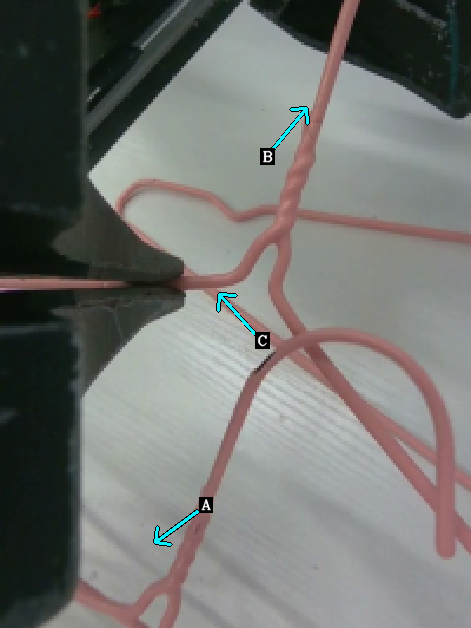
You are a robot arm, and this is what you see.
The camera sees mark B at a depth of 30.6 cm.
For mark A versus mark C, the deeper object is mark C.
